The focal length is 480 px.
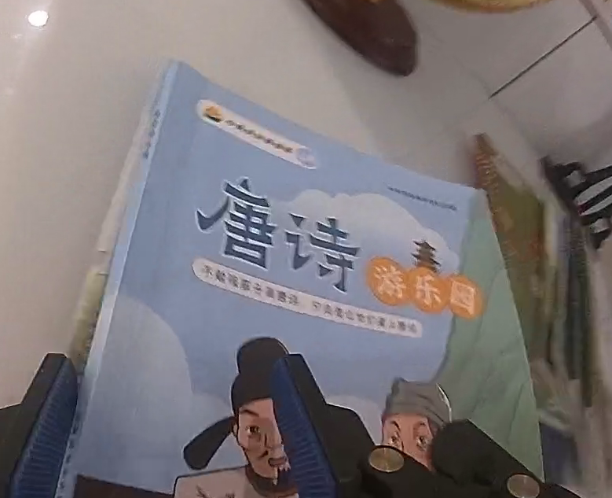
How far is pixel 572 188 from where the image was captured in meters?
0.56

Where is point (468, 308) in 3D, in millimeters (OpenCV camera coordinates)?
(68, 24, 190)

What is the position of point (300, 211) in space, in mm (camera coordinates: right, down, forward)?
(-2, -14, 179)

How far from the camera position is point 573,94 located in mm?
503

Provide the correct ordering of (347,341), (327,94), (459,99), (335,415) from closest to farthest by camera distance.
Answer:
(335,415) → (347,341) → (327,94) → (459,99)

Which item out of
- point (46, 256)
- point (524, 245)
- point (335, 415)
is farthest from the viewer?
point (524, 245)

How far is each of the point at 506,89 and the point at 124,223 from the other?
521 millimetres

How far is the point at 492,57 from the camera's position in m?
0.49

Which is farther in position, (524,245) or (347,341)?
(524,245)

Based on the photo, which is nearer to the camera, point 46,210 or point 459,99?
point 46,210

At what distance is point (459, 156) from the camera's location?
38.0cm

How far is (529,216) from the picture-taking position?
401 millimetres

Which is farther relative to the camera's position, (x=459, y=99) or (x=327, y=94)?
(x=459, y=99)

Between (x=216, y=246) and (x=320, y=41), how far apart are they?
212 mm

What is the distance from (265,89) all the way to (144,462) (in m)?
0.19

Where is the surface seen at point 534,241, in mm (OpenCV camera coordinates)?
(201, -6, 387)

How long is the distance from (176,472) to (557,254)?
391 millimetres

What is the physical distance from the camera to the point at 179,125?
0.16 m

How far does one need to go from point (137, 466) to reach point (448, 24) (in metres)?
0.51

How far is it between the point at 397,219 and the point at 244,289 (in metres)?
0.08

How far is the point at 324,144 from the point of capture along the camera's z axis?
20.4 centimetres

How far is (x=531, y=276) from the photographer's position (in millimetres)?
351

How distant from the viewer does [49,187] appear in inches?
5.62
